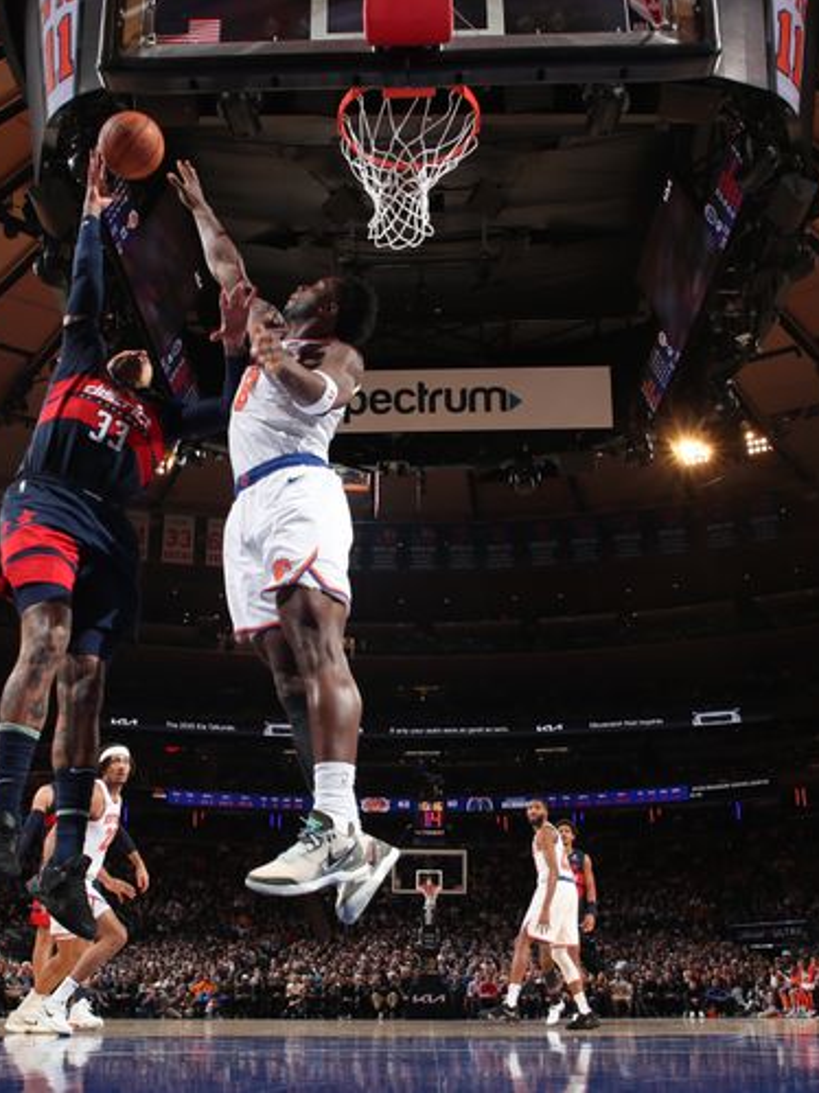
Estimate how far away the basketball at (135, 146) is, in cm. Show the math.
Endpoints: (131, 109), (131, 182)
True size ≈ 32.8 cm
Size in pixels = 182 − 109 = 73 px
Focal length ≈ 1200 px
Distance = focal length × true size / size in pixels = 1200 × 32.8 / 73 = 539.2 cm
